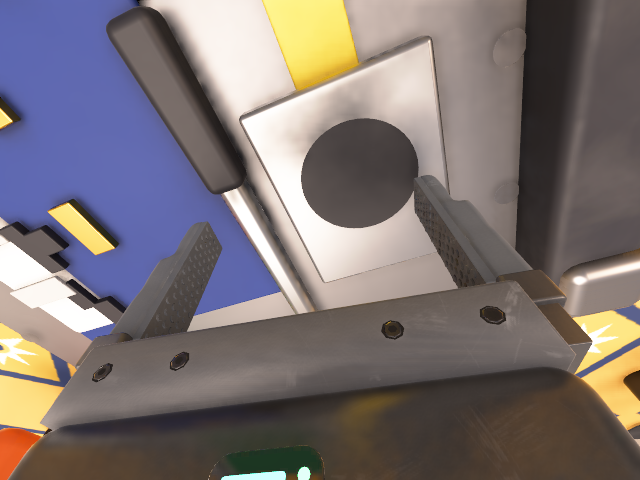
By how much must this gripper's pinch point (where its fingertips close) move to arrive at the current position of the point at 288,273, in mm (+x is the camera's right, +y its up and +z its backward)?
(-19, -39, -59)

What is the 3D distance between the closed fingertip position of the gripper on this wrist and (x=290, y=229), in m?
0.056

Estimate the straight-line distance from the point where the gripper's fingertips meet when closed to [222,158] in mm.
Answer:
58

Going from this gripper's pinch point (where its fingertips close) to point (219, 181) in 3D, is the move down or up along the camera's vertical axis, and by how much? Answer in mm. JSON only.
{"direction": "up", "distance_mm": 21}

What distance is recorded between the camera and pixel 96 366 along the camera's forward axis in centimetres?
7.2

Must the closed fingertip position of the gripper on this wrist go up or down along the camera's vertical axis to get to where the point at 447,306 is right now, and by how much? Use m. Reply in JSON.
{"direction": "down", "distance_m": 0.028}

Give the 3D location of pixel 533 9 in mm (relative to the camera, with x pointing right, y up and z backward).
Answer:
(98, 105, -129)

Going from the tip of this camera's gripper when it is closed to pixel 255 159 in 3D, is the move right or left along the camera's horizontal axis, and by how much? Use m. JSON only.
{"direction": "left", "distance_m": 0.035}

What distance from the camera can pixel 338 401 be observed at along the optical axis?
52 millimetres

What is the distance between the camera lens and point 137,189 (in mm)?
178

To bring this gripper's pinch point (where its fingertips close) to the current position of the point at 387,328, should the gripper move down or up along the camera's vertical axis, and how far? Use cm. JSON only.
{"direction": "down", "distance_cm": 3.3}

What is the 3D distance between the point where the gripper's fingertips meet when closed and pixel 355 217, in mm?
38

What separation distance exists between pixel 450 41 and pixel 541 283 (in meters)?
0.129

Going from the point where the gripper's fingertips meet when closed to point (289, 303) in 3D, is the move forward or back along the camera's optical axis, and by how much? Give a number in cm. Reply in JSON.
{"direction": "forward", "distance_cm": 8.0}

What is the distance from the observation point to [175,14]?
134mm

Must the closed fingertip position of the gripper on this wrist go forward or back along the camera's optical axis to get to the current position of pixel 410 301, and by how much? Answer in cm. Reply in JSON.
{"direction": "back", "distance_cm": 8.8}

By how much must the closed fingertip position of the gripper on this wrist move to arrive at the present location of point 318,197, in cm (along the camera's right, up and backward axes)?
(0.4, 1.2, -1.7)

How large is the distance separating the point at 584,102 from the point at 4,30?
0.264 meters

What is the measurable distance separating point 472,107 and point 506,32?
0.035 metres

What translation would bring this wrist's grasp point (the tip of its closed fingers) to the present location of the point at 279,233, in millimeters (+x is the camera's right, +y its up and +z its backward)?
(-25, -8, -56)
